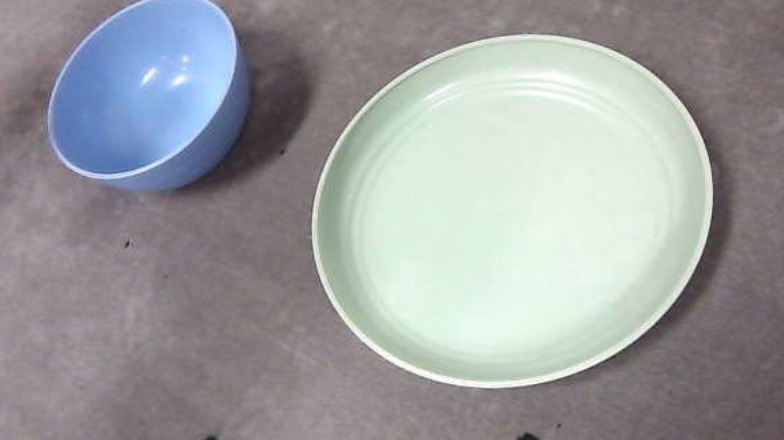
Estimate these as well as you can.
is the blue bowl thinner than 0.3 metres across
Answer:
Yes.
